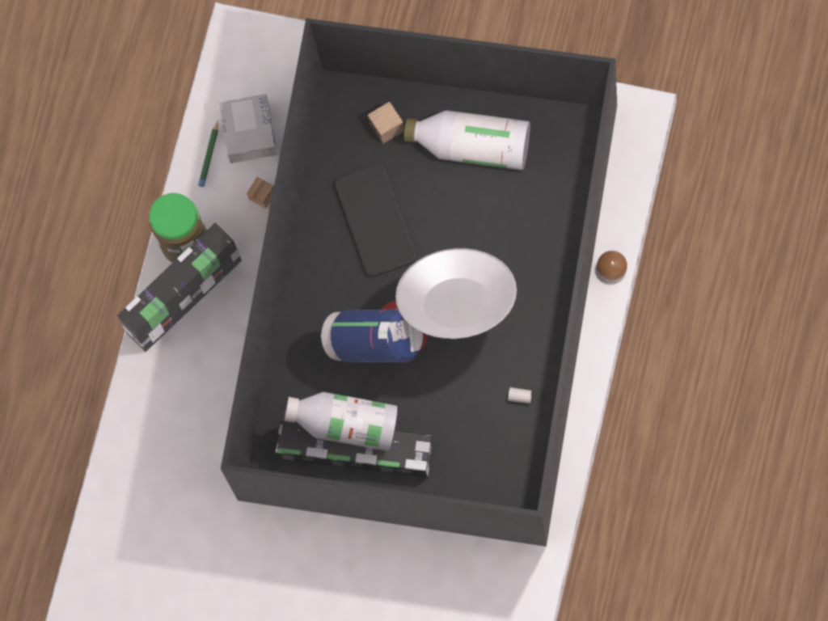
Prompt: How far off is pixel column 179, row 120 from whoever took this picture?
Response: 501 cm

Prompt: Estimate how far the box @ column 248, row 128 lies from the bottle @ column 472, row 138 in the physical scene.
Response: 30 cm

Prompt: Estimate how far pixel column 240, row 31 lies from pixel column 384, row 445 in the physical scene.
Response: 63 cm

